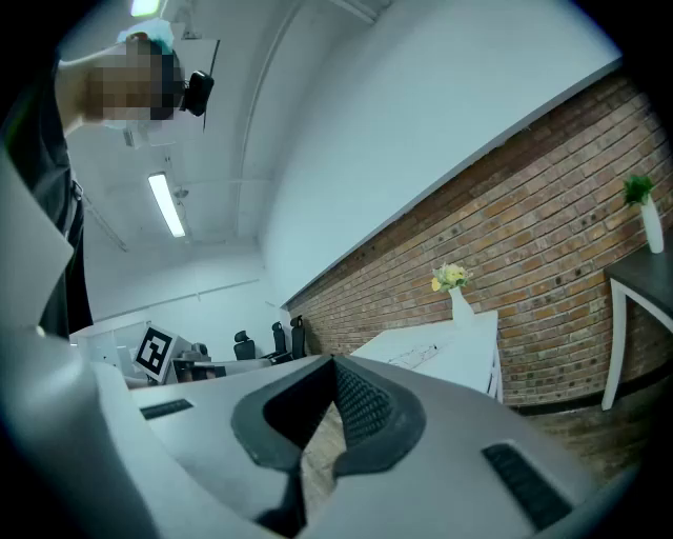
Which is nearer to the camera, would you say: the spot at [403, 144] or the spot at [235, 298]?
Answer:
The spot at [403, 144]
What's the camera's distance to the spot at [328, 296]? No need to be exact. Write numbers in words.
Answer:
Six feet
Straight-line distance, the spot at [201, 175] to the spot at [328, 296]? No need to be exact. Write numbers in words.
Answer:
Seven feet
What's the spatial distance between the spot at [403, 144] and the spot at [246, 193]? No need to be exact. Write numbers in words.
Answer:
Seven feet
How far back from the lens is the spot at [201, 175]? No need to be exact. Write numbers in words.
Answer:
Five feet
Compute the depth of the spot at [253, 290] in camera coordinates. No need to be exact. Write numbers in words.
Answer:
Nine feet
Say which is nearer to the lens: the spot at [246, 193] or the spot at [264, 304].
Answer:
The spot at [246, 193]
The spot at [253, 290] and the spot at [264, 304]: distance? No need to be exact. Write numbers in words.
Answer:
One foot
